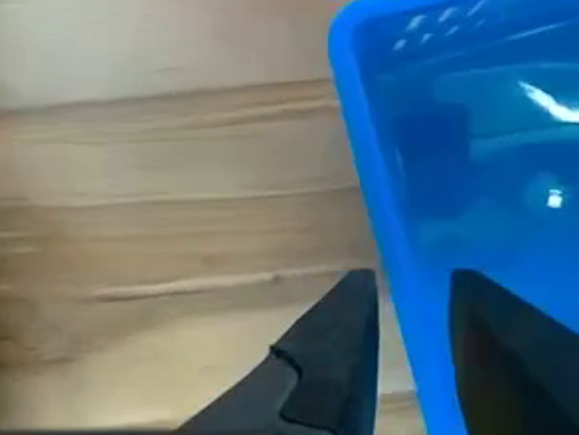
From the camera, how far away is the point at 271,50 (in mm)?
178

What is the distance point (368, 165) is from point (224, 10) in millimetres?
77

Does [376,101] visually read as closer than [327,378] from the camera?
No

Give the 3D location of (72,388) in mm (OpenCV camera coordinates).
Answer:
(-64, 51, 201)

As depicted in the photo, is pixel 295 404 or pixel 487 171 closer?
pixel 295 404

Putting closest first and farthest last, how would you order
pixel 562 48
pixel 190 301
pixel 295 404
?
pixel 295 404, pixel 562 48, pixel 190 301

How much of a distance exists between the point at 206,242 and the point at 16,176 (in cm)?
5.4

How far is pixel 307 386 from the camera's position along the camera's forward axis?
2.61 inches

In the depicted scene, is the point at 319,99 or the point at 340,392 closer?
the point at 340,392

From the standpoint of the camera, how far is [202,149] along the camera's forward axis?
184mm

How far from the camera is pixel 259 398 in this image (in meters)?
0.06

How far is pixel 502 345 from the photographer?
76 mm

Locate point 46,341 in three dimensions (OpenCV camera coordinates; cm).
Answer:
(-7.0, 3.6, 19.7)

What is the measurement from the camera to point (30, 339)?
196 millimetres

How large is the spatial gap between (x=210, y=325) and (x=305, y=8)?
96 mm

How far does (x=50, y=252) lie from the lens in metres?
0.19

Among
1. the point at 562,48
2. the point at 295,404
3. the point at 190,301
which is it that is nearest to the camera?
the point at 295,404

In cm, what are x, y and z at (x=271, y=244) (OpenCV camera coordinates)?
(-0.5, 0.8, 19.1)

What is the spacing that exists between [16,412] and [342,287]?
0.475ft

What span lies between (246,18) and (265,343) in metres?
0.10

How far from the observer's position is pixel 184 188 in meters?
0.19

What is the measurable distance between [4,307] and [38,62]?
7.0cm

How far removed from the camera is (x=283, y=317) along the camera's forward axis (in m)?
0.20
